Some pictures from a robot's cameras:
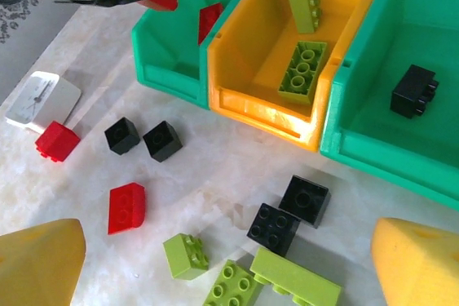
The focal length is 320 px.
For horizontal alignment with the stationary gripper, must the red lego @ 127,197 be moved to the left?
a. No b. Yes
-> a.
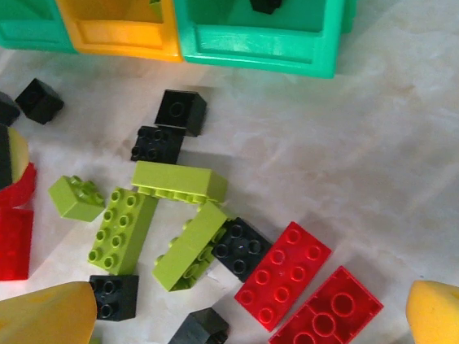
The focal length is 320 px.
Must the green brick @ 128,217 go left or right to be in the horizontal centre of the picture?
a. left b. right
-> b.
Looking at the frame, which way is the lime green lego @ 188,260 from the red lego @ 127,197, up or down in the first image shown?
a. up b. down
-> b.
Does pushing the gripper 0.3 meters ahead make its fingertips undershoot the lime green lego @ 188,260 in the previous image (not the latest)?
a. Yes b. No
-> b.
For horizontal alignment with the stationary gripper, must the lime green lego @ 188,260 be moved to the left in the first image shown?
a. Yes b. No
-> b.
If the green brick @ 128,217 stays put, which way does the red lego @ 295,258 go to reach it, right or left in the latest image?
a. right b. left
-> b.
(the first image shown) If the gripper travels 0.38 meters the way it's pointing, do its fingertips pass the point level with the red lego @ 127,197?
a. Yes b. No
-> a.
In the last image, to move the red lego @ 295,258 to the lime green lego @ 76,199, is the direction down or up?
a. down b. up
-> b.
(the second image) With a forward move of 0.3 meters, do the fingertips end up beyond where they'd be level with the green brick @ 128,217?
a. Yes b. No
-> a.
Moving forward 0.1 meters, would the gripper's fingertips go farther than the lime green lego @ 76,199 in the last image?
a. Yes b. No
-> b.
